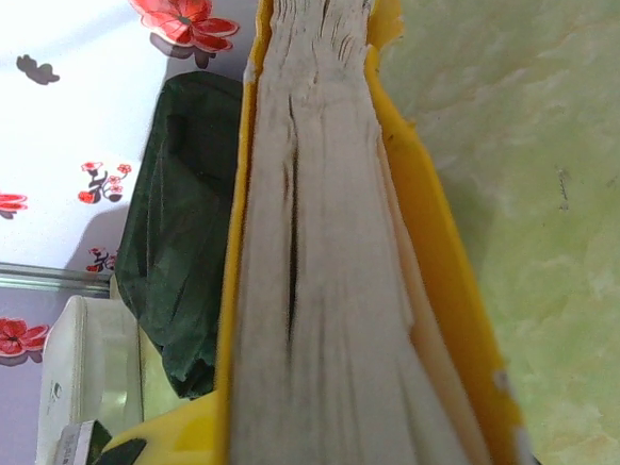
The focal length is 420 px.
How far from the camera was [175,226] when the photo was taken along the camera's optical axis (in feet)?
1.281

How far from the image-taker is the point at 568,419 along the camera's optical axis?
0.219m

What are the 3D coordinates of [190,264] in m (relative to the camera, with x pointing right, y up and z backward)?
(-0.110, -0.029, -0.378)

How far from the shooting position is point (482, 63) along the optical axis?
29.2 centimetres

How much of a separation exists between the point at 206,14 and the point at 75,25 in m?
0.135

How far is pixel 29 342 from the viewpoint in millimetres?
741

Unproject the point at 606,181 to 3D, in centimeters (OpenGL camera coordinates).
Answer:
(16.0, 2.8, -22.4)

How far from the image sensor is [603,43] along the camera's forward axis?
23.7 centimetres

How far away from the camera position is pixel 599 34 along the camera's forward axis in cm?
23.9

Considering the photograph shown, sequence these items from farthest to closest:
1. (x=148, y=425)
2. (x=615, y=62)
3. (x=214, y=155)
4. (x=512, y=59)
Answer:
(x=214, y=155), (x=512, y=59), (x=615, y=62), (x=148, y=425)

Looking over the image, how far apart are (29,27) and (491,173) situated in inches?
18.12

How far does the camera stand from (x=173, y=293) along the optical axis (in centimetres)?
38.5

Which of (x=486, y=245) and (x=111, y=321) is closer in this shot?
(x=486, y=245)

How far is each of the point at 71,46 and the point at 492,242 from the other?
460 millimetres

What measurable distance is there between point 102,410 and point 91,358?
0.244 ft

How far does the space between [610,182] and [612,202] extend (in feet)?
0.037

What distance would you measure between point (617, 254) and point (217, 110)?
32.4 centimetres

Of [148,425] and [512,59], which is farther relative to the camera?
[512,59]

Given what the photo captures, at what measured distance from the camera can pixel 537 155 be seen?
25.3 centimetres

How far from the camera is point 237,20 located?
0.451m

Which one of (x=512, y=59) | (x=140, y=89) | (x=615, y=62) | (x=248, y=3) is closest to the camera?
(x=615, y=62)

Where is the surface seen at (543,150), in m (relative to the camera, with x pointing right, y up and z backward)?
(0.141, 0.050, -0.251)

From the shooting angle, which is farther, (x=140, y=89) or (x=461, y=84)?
(x=140, y=89)
